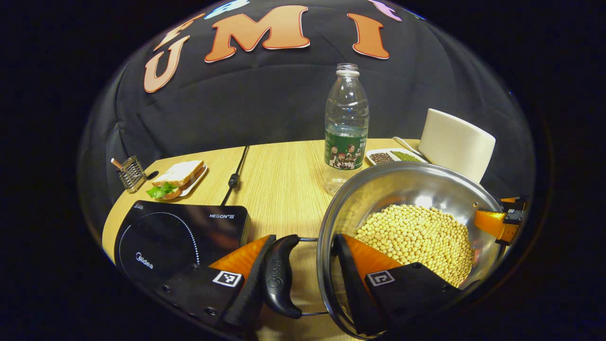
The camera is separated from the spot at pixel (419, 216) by 16.5 centimetres.
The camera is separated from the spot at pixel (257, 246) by 11.7 centimetres.
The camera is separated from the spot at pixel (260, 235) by 18.7 centimetres.
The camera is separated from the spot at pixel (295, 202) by 24.5 centimetres.
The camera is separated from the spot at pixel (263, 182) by 29.8 centimetres.
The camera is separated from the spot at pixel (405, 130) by 43.9 centimetres.
